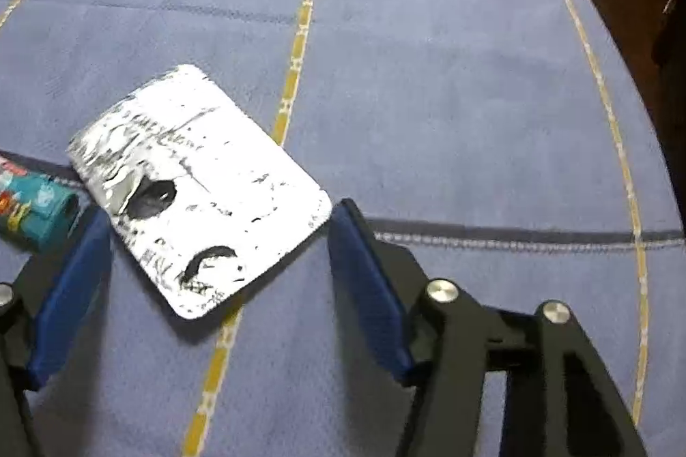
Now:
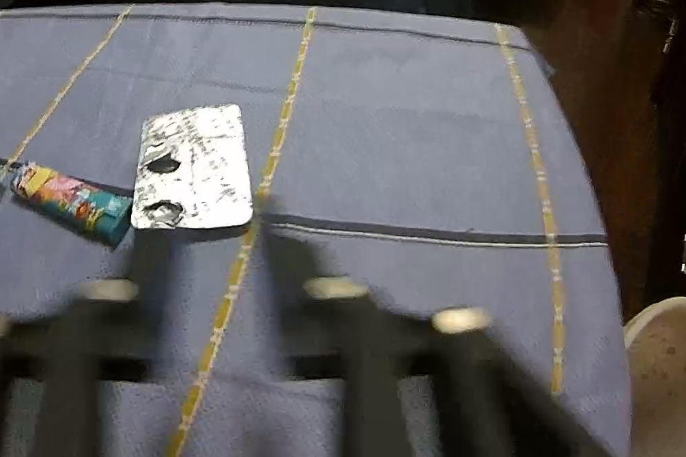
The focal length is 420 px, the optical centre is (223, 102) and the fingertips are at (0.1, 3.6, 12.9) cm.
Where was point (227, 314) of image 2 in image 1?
[222, 371]
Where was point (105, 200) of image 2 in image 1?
[33, 189]
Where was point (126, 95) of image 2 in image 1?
[76, 28]
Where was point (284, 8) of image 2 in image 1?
out of view
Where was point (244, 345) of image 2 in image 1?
[246, 415]
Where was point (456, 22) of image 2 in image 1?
out of view
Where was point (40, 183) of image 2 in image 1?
out of view
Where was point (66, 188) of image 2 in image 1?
out of view
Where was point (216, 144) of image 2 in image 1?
[210, 114]
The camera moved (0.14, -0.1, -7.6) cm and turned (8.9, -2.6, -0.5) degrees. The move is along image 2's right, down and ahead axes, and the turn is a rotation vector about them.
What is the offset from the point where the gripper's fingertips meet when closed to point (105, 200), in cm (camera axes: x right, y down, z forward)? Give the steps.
In image 1: (33, 189)
Lens distortion: too large to triangulate
Depth by eye: about 20.1 cm
Right of the camera: about -5.9 cm
Down from the camera: about 4.9 cm
Offset = (right, down, depth) - fingertips = (-5.9, 4.9, 20.1) - (0.1, 3.6, 12.9) = (-6.0, 1.3, 7.2) cm
Would closing now pinch that exact spot? no
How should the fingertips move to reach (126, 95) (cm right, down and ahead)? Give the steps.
In image 1: (76, 28)
Lens distortion: too large to triangulate
Depth by eye: about 27.5 cm
Right of the camera = (x - centre x) * depth / focal length = (126 - 223) * 27.5 / 420 = -6.4 cm
Down from the camera = (y - centre y) * depth / focal length = (95 - 102) * 27.5 / 420 = -0.5 cm
Offset = (right, down, depth) - fingertips = (-6.4, -0.5, 27.5) - (0.1, 3.6, 12.9) = (-6.5, -4.1, 14.6) cm
Would closing now pinch that exact spot? no
